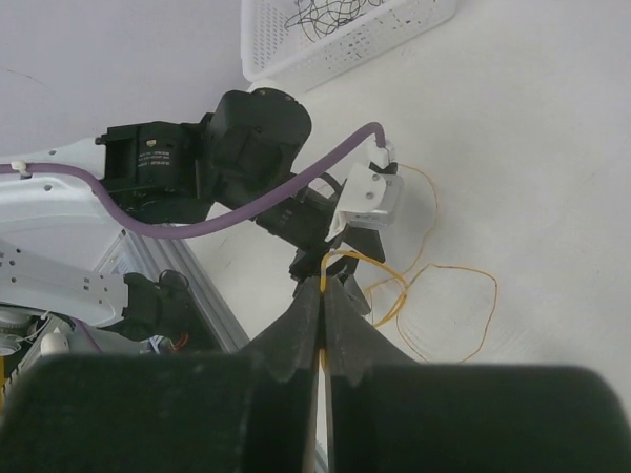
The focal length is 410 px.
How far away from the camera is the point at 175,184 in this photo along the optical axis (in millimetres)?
313

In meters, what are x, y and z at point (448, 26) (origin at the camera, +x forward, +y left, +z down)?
(0.593, -0.196, -0.309)

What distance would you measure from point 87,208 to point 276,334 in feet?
0.948

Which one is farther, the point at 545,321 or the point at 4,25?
the point at 4,25

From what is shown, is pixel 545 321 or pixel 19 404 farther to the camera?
pixel 545 321

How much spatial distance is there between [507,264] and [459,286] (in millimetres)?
60

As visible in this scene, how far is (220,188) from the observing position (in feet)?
1.081

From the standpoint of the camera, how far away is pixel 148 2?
2.260ft

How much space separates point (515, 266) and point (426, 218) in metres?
0.125

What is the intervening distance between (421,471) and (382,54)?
69.5cm

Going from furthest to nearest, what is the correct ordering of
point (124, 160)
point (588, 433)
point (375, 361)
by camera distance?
point (124, 160) > point (375, 361) > point (588, 433)

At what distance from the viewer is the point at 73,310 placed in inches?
19.72

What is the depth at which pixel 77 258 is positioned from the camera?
892mm

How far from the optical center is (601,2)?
0.484 m

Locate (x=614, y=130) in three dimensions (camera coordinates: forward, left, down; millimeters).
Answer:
(437, -330, -117)

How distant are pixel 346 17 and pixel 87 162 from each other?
1.806ft

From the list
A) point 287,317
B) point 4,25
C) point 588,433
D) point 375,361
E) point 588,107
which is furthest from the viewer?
point 4,25

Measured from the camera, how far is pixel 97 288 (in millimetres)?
527

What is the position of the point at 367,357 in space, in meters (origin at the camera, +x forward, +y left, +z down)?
(0.075, -0.010, 0.022)

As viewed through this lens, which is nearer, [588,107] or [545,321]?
[545,321]

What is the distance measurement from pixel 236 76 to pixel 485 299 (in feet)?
2.226

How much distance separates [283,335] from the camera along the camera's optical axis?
0.292 feet

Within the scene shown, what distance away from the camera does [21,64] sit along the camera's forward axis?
0.637 m
